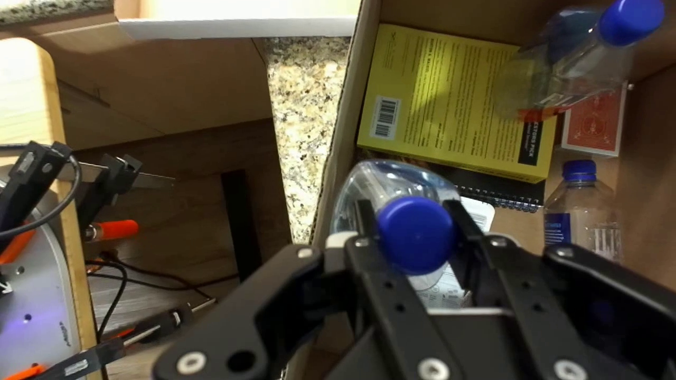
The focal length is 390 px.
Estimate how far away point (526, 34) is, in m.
0.401
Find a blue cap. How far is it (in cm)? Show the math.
Location: (416, 240)
Edges: (410, 196), (425, 274)
Size in the image = sqrt((425 - 410)^2 + (274 - 196)^2) = 79 px
True size ≈ 3.1 cm
Depth = focal length * true size / size in the image = 390 * 3.1 / 79 = 15.3 cm
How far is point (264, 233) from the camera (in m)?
1.317
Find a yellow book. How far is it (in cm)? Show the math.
Location: (448, 100)
Edges: (450, 166), (475, 39)
Size in the image = sqrt((475 - 450)^2 + (166 - 39)^2) = 129 px
True size ≈ 14.4 cm
Depth = focal length * true size / size in the image = 390 * 14.4 / 129 = 43.5 cm
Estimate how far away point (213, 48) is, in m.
0.720
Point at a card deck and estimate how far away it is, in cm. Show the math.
Location: (594, 121)
Edges: (564, 115), (622, 122)
Size in the image = sqrt((622 - 564)^2 + (122 - 115)^2) = 58 px
True size ≈ 6.5 cm
Depth = focal length * true size / size in the image = 390 * 6.5 / 58 = 43.7 cm
